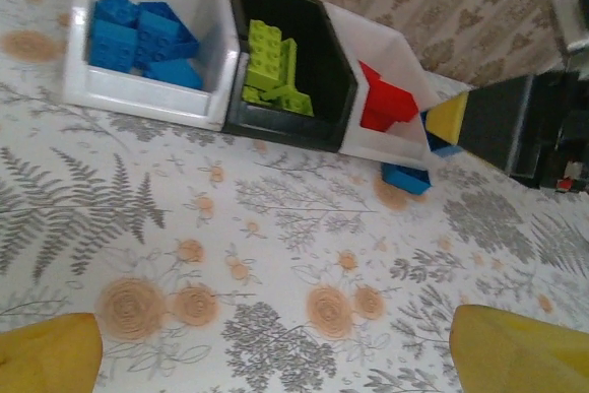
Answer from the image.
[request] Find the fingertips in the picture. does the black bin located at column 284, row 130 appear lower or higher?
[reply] higher
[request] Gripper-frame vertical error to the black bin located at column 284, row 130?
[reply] 1.6 in down
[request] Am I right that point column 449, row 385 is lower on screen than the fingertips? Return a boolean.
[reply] true
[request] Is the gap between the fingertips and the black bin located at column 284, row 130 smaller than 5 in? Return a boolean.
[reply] false
